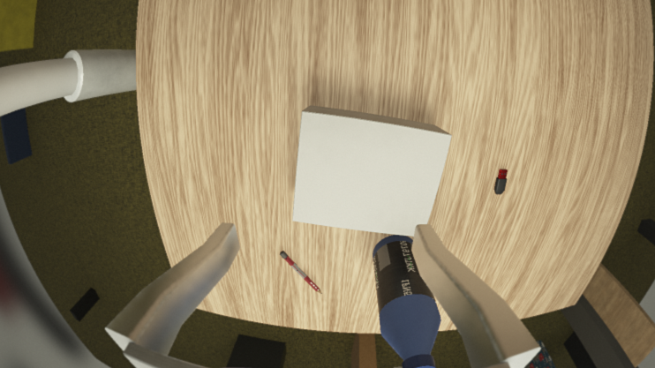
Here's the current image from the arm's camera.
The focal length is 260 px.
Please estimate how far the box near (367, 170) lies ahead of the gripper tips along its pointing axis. 12.6 centimeters
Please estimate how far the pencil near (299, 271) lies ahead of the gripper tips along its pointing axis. 17.1 centimeters
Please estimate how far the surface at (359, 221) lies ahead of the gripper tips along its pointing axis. 12.4 centimeters
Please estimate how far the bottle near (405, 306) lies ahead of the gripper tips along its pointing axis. 5.2 centimeters
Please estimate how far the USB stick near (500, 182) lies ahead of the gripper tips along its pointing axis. 17.0 centimeters
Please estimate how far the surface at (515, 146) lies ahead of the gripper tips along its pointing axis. 17.9 centimeters
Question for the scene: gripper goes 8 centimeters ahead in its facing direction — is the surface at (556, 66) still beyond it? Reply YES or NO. YES
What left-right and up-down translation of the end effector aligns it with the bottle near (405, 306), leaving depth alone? right: 7.4 centimeters and down: 12.0 centimeters
